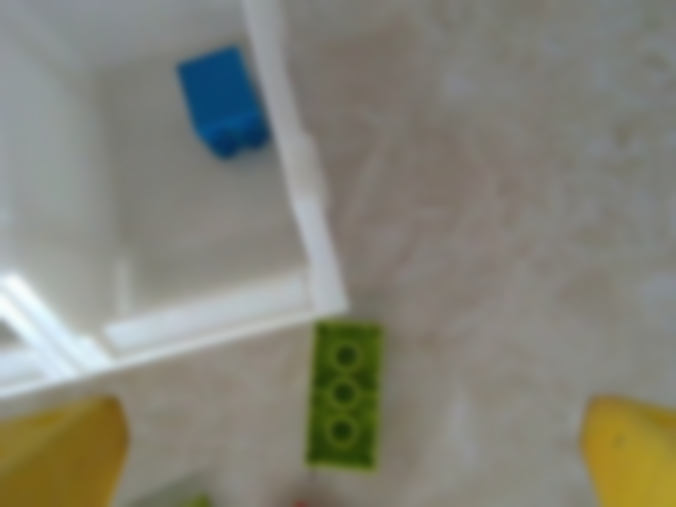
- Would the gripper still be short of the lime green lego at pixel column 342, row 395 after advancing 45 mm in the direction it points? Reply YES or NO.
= YES
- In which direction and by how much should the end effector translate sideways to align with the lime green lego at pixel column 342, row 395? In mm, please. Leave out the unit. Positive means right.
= -4
